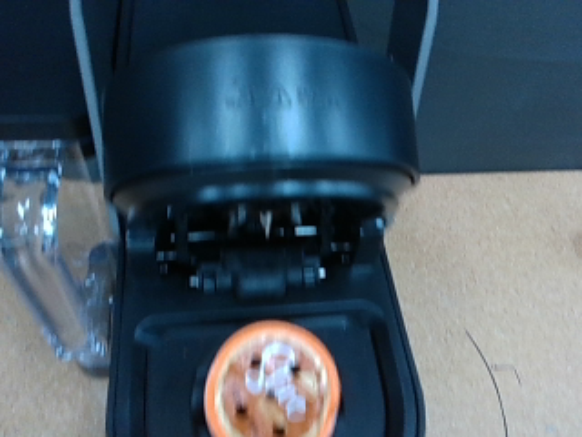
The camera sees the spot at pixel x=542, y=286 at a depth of 57.4 centimeters.
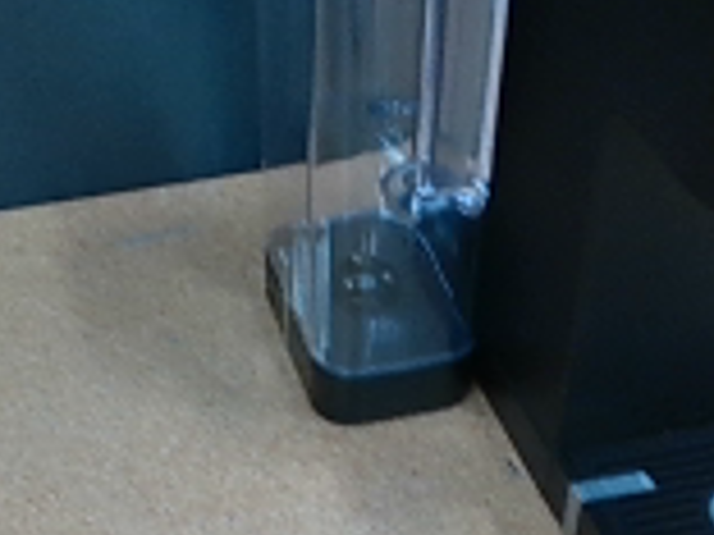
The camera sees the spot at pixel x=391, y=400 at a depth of 62.5 centimeters.
